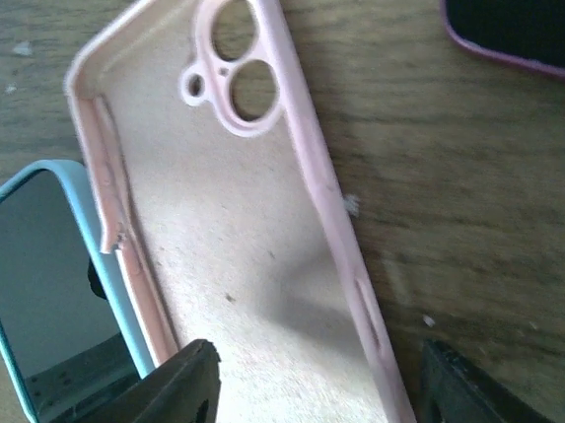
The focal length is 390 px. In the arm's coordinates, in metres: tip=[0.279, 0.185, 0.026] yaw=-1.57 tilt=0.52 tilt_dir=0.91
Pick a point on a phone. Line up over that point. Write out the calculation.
Phone: at (564, 33)
Going straight down, the gripper lands at: (340, 342)
Error right in the picture ≈ 0.047 m
Error up in the picture ≈ 0.073 m
Picture right, in the arm's axes = (cos(yaw), sin(yaw)) = (cos(-1.57), sin(-1.57)) = (0.001, -1.000)
Picture up, in the arm's axes = (-sin(yaw), cos(yaw)) = (1.000, 0.001)
Move = error right × picture right + error up × picture up = 0.047 × (0.001, -1.000) + 0.073 × (1.000, 0.001) = (0.073, -0.047) m
Goal = tip + move = (0.279, 0.185) + (0.073, -0.047) = (0.352, 0.138) m
Distance to move = √(0.073² + (-0.047)²) = 0.087 m
Lined up before the move (within 0.02 m)? 0.087 ≥ 0.02, so no
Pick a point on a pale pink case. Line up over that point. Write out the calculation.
Pale pink case: at (229, 230)
Going straight down, the gripper lands at: (340, 342)
Error right in the picture ≈ -0.036 m
Error up in the picture ≈ 0.030 m
Picture right, in the arm's axes = (cos(yaw), sin(yaw)) = (cos(-1.57), sin(-1.57)) = (0.001, -1.000)
Picture up, in the arm's axes = (-sin(yaw), cos(yaw)) = (1.000, 0.001)
Move = error right × picture right + error up × picture up = -0.036 × (0.001, -1.000) + 0.030 × (1.000, 0.001) = (0.030, 0.036) m
Goal = tip + move = (0.279, 0.185) + (0.030, 0.036) = (0.309, 0.221) m
Distance to move = √(0.030² + 0.036²) = 0.047 m
Lined up before the move (within 0.02 m)? 0.047 ≥ 0.02, so no
